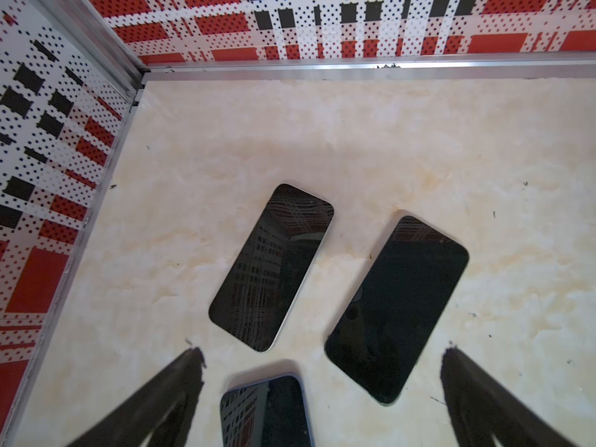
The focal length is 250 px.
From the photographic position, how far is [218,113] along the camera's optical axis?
332 millimetres

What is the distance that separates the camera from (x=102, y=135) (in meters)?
0.392

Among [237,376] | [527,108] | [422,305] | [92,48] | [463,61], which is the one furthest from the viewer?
[92,48]

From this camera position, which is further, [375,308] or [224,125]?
[224,125]

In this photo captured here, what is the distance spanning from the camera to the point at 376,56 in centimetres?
34.7

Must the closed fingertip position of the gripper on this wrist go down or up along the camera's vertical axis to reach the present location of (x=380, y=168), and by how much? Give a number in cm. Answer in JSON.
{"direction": "up", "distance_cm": 10.6}

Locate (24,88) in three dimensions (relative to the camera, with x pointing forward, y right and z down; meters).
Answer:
(0.306, -0.299, -0.139)

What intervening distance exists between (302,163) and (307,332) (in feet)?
0.548

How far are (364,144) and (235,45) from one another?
0.790 feet

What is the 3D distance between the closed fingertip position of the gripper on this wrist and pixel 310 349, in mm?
145

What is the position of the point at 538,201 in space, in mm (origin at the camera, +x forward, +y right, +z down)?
(227, 240, -20)

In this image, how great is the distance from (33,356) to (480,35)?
0.666 metres

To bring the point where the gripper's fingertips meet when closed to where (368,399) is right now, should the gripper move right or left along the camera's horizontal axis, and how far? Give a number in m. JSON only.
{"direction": "right", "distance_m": 0.052}

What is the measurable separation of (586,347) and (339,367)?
0.205 meters

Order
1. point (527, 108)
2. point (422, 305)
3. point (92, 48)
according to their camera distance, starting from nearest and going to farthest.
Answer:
1. point (422, 305)
2. point (527, 108)
3. point (92, 48)

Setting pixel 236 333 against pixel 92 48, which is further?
pixel 92 48

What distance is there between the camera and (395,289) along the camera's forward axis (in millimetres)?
221

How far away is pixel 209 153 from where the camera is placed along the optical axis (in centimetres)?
31.4

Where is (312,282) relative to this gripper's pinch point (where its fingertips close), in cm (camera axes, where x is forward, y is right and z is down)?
(15.1, 0.7, 0.4)

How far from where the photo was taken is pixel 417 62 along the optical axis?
33.0 cm

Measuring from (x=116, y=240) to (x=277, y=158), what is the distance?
0.197 m

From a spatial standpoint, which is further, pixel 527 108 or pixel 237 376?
pixel 527 108

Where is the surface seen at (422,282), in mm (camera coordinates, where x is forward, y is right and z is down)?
(218, 114, 49)

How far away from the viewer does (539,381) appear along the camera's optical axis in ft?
0.614

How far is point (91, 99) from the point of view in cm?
37.4

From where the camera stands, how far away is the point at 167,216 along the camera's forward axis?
0.297 metres

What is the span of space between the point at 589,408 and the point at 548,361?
3.8 centimetres
